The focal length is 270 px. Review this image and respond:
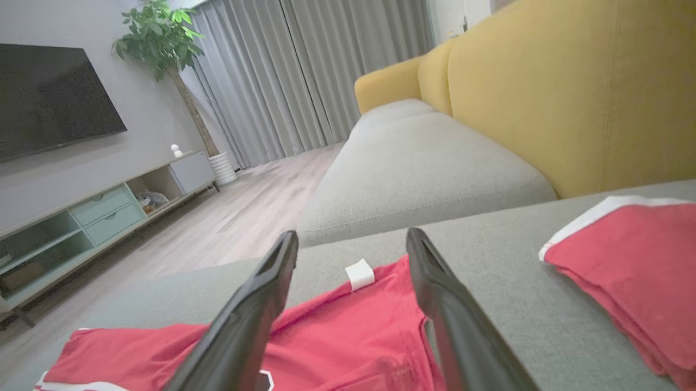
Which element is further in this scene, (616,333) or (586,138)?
(586,138)

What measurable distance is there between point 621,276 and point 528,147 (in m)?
0.53

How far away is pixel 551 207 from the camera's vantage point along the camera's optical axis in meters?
0.35

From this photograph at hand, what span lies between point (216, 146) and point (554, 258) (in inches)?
146.77

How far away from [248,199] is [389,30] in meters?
2.55

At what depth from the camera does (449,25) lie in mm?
2212

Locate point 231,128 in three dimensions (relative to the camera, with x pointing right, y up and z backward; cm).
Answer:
(-165.3, 126.3, -377.2)

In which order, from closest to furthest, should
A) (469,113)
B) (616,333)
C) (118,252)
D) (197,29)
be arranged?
(616,333), (469,113), (118,252), (197,29)

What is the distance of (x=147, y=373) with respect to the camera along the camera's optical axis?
0.24 meters

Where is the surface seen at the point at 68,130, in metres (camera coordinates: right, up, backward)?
(-2.032, 0.635, -1.843)

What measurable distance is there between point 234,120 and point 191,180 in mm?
1467

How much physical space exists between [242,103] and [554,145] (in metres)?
3.87

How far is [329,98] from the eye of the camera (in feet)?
11.41

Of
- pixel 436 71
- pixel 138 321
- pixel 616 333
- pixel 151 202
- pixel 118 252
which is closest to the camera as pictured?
pixel 616 333

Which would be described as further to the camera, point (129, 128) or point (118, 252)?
point (129, 128)

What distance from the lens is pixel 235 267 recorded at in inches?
17.79

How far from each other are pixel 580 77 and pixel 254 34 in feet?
12.44

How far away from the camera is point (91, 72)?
208.9 cm

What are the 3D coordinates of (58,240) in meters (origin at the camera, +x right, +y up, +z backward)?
(-1.800, -0.142, -1.580)

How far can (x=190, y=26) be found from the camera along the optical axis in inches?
122.80

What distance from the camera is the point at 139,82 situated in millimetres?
2584

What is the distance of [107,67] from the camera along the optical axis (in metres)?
2.30
